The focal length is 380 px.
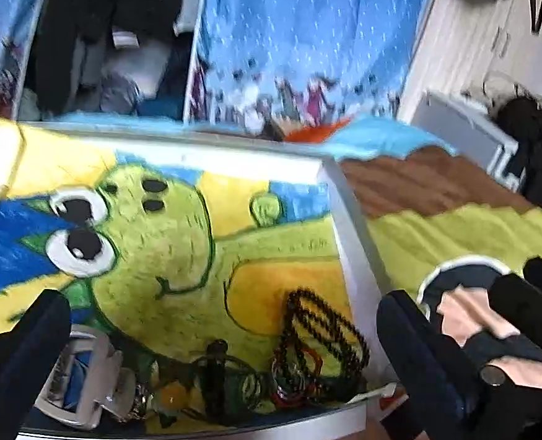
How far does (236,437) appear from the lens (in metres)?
0.23

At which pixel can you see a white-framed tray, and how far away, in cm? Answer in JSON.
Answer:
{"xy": [361, 240], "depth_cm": 35.1}

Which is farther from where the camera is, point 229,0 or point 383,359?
point 229,0

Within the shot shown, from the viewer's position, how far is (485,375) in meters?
0.07

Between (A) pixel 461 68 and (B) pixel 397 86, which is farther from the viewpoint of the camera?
(A) pixel 461 68

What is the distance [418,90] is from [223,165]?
3.439 ft

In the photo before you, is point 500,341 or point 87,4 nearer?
point 500,341

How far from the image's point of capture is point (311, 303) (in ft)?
1.03

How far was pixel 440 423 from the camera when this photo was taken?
7.3 cm

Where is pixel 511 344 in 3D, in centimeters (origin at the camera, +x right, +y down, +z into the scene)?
(31.7, 16.6, 40.3)

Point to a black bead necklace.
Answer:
(321,330)

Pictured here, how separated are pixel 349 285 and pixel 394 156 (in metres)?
0.34

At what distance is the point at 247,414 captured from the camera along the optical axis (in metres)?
0.23

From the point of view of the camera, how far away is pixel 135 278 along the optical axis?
27.3 cm

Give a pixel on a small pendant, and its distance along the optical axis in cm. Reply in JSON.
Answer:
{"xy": [172, 398], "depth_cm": 22.6}

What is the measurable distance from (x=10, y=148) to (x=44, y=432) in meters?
0.23

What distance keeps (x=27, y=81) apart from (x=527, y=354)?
3.935ft

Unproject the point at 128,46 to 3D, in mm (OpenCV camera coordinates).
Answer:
(-389, -481, 923)

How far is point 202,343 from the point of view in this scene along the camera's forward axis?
260mm

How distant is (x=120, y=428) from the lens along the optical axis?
0.625 ft
